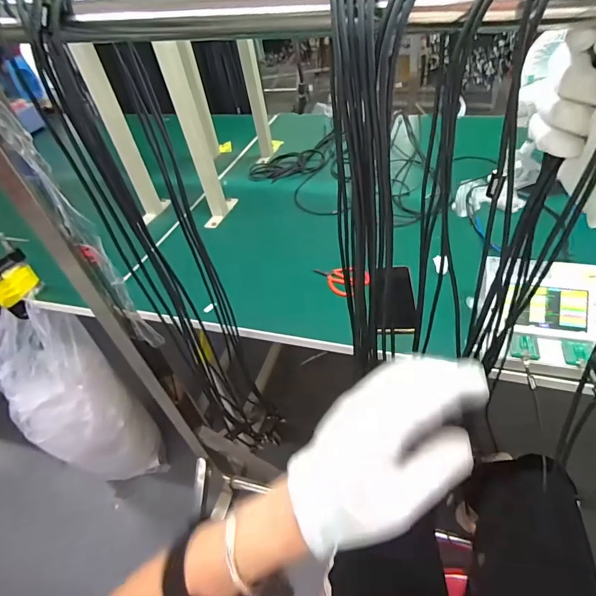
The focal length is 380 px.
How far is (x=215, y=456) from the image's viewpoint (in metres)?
0.94

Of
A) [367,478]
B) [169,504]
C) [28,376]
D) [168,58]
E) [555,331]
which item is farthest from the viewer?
[169,504]

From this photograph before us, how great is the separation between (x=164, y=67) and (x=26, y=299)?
52.5 centimetres

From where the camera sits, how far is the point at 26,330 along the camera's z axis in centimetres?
89.7

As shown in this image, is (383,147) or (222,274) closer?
(383,147)

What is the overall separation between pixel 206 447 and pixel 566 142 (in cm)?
88.8

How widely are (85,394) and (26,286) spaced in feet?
0.88

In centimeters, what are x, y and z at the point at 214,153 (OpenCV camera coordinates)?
(-25.1, -44.8, 117.9)

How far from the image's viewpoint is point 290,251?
100.3 cm

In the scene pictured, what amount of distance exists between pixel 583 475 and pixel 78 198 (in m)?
0.91

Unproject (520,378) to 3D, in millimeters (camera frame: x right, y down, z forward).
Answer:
(318, 113, 519)

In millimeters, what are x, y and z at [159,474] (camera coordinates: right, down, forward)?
(-476, 611, 1376)

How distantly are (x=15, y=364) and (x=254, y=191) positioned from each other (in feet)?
2.15

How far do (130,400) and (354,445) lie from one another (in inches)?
43.52

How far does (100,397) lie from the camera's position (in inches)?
37.34

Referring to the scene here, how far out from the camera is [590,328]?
20.22 inches

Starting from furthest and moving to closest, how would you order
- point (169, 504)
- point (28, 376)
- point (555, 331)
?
point (169, 504)
point (28, 376)
point (555, 331)

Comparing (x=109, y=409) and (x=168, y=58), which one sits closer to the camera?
(x=168, y=58)

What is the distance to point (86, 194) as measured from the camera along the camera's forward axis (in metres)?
0.50

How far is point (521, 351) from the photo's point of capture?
518 millimetres

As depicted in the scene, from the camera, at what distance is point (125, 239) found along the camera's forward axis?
1.818ft

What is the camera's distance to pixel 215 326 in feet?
2.05

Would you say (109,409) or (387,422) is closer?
(387,422)
